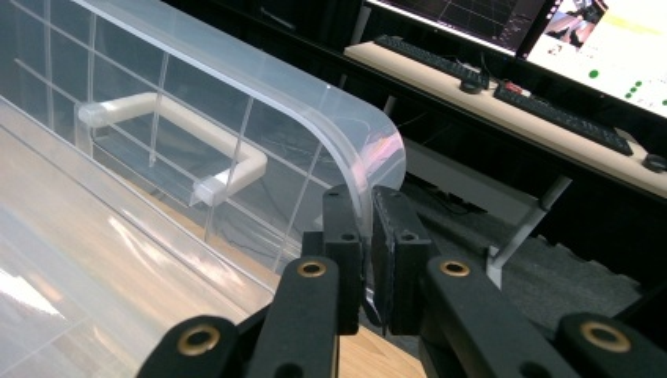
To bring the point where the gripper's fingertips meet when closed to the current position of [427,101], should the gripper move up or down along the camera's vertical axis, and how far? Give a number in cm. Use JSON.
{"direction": "up", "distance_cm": 23.7}

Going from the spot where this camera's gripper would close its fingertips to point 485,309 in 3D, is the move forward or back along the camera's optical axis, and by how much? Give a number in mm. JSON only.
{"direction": "back", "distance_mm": 54}

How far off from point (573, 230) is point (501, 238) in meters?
0.394

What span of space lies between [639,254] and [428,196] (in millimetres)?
1086

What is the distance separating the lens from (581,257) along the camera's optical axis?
1.869 m

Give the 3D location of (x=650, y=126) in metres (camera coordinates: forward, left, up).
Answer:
(1.299, -1.214, 0.238)

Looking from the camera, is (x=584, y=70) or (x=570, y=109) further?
(x=570, y=109)

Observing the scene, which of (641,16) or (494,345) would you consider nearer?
(494,345)

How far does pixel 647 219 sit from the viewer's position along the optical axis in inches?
64.96

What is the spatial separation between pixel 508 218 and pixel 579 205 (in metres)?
0.546

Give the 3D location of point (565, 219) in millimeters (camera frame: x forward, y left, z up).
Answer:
(1808, -1238, -163)

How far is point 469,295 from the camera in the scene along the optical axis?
62 millimetres

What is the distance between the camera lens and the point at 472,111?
2.943ft

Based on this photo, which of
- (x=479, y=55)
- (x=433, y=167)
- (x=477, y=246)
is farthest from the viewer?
(x=477, y=246)

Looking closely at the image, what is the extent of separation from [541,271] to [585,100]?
85.3 centimetres

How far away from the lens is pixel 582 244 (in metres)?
1.832

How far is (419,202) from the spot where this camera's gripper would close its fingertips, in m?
1.840

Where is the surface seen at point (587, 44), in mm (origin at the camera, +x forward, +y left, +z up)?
(1160, -871, 493)

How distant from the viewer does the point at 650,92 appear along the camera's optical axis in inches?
44.83

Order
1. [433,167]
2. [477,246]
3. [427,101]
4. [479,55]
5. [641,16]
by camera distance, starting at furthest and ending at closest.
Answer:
[477,246] → [433,167] → [479,55] → [641,16] → [427,101]

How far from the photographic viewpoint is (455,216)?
1.881 meters

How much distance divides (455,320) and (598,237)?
87.30 inches

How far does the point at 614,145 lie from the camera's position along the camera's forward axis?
1.051m

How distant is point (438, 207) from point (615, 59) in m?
0.999

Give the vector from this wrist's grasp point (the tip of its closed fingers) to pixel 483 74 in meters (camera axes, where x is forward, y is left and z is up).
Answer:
(1.184, -0.565, 0.441)

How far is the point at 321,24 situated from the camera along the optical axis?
1.841 meters

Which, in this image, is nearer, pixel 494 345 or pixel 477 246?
pixel 494 345
